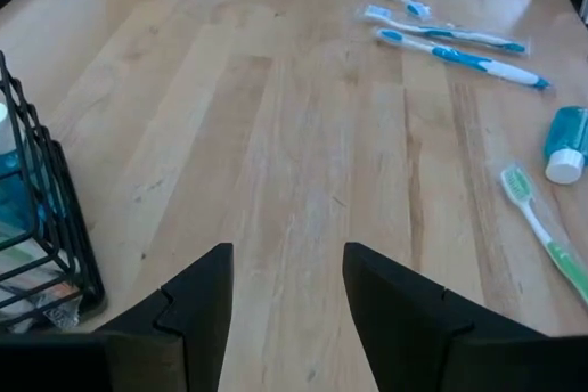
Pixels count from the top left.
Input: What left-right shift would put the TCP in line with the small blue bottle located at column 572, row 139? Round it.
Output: Maybe 26 cm to the right.
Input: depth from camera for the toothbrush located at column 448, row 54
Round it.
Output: Maybe 41 cm.
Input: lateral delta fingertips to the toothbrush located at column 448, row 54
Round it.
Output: Best guess: 21 cm to the right.
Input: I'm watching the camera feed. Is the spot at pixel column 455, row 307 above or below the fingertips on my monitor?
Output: The spot at pixel column 455, row 307 appears below the fingertips in the camera image.
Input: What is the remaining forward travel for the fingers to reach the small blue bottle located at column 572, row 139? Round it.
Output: Roughly 21 cm.
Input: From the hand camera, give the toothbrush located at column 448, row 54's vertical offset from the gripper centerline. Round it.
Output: It's 6 cm up.
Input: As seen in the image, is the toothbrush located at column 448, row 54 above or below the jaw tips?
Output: The toothbrush located at column 448, row 54 appears above the jaw tips in the image.
